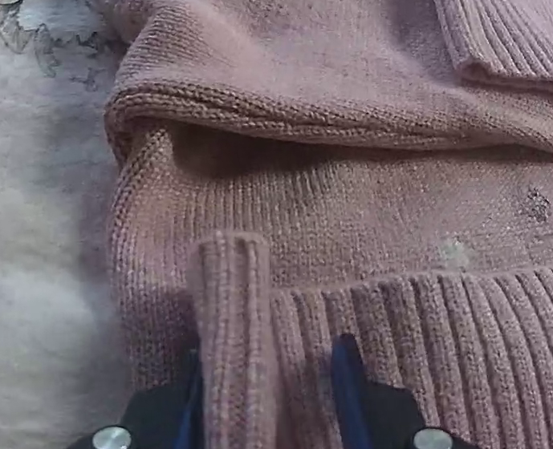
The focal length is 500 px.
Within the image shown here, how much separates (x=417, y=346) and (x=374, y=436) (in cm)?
4.9

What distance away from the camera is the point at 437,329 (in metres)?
0.129

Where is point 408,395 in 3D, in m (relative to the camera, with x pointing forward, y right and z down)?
(0.093, 0.027, 0.035)

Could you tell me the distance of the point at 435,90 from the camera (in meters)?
0.168

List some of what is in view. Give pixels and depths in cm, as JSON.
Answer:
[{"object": "dusty pink knit sweater", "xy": [350, 90], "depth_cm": 15.9}]

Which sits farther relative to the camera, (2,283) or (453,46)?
(453,46)

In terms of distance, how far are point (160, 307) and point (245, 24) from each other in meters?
0.110

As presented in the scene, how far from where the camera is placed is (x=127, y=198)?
0.437 feet

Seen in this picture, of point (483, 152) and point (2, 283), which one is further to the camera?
point (483, 152)

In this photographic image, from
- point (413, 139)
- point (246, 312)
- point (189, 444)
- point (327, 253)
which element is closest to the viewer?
point (189, 444)

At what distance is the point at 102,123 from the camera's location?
0.156 meters

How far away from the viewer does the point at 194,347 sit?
0.378ft

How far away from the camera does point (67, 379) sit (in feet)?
0.365

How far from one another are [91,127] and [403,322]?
115 mm

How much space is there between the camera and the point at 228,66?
148mm

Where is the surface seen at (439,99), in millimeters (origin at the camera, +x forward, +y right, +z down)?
(167, 59, -45)

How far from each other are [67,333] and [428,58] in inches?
6.42

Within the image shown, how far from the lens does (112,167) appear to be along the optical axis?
0.149m
